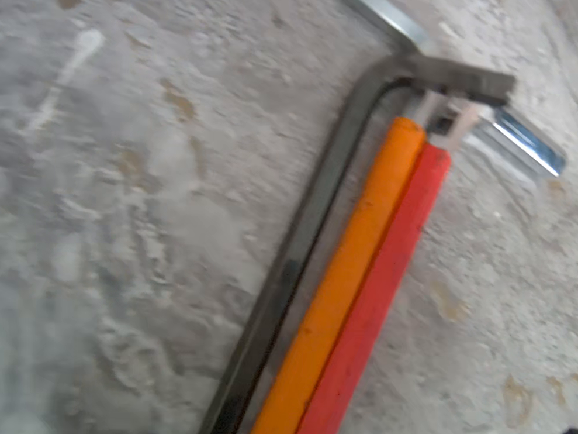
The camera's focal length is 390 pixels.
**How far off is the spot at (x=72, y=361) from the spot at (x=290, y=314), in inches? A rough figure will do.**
2 in

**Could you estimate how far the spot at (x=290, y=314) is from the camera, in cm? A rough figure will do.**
11 cm

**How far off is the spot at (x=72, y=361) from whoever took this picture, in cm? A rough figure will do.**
10 cm

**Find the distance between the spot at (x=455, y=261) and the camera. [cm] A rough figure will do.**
12 cm

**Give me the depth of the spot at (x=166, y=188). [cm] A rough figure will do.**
11 cm

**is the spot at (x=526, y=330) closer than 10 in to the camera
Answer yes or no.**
Yes

